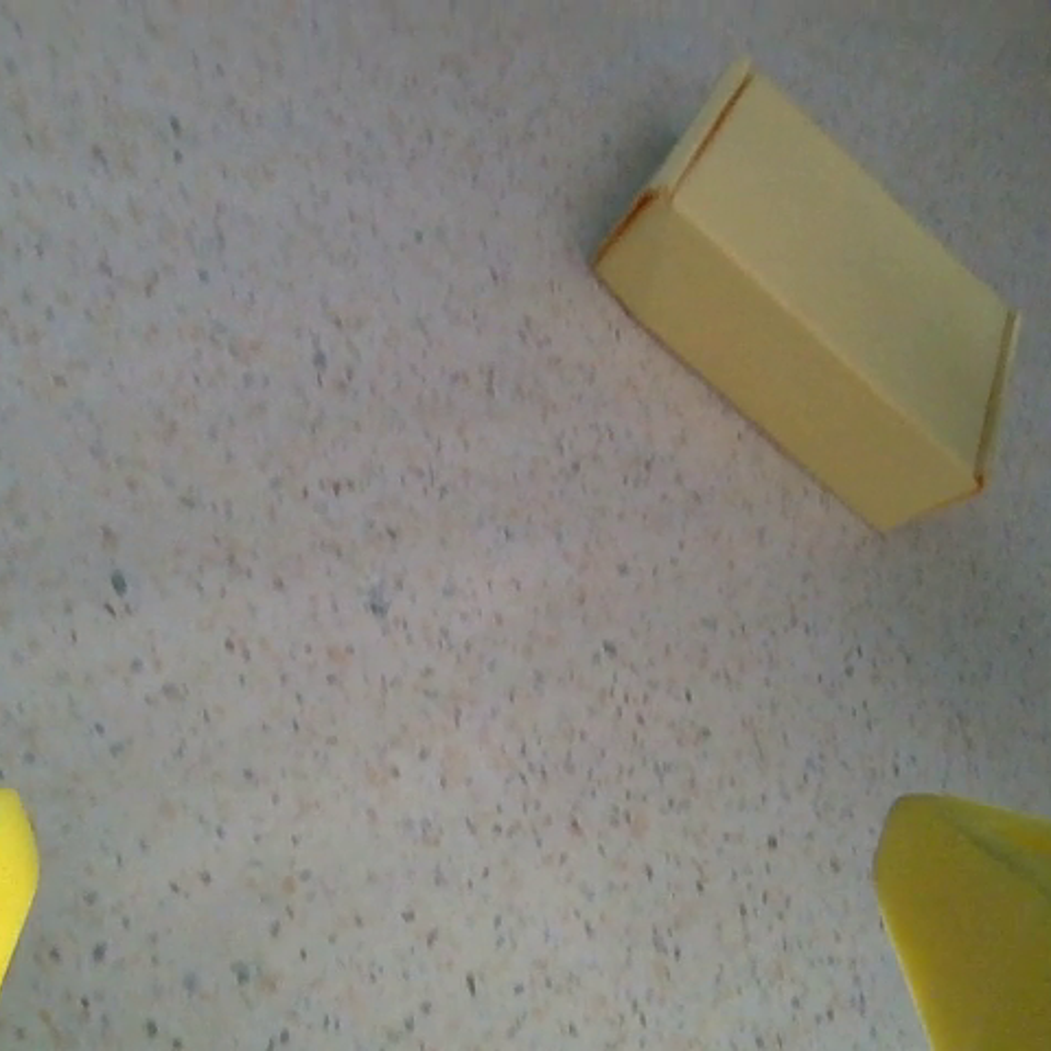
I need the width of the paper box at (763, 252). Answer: 15.0cm
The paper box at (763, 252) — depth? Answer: 27.9cm
